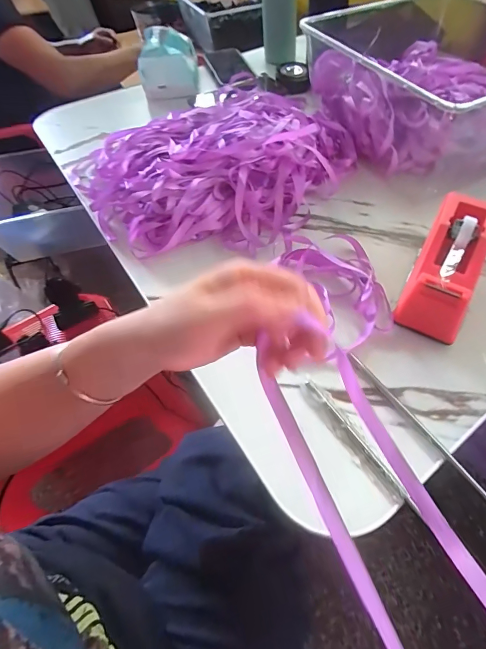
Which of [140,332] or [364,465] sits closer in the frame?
[140,332]

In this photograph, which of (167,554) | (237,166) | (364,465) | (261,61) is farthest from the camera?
(261,61)

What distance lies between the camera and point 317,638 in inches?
31.49

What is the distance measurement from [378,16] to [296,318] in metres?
0.78

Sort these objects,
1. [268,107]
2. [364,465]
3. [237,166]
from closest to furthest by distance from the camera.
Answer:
[364,465] < [237,166] < [268,107]

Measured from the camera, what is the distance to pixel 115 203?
0.46 metres

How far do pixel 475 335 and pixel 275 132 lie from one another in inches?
12.86

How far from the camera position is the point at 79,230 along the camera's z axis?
0.91 m

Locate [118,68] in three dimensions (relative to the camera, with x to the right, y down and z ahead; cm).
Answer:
(-31.8, -65.9, 90.4)

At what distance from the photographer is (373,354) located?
0.35 meters

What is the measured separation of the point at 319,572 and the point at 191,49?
1.14 meters

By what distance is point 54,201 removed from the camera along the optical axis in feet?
3.44

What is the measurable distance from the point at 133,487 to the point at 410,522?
701mm

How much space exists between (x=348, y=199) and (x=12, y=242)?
820 mm

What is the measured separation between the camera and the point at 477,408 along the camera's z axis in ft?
1.02

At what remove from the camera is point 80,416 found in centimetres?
29.6

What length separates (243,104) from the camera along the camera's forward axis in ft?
1.69

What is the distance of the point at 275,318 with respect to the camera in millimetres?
202

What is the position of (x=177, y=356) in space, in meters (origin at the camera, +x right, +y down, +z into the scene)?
(-0.039, 0.018, 0.234)

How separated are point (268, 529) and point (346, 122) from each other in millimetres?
516

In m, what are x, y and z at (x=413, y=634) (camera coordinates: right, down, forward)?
(0.360, 0.637, 0.803)

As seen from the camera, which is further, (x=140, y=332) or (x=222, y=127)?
(x=222, y=127)

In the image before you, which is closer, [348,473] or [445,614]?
[348,473]
